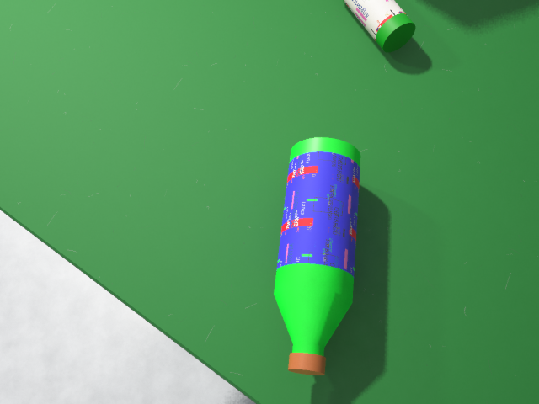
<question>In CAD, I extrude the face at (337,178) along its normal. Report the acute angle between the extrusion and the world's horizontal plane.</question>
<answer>71°</answer>
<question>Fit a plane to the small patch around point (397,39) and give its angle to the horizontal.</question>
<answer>90°</answer>
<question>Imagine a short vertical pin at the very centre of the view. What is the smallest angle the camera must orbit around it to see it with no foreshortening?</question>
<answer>66°</answer>
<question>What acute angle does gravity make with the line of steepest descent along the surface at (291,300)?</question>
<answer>44°</answer>
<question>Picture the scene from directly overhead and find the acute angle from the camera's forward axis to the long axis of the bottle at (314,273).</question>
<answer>9°</answer>
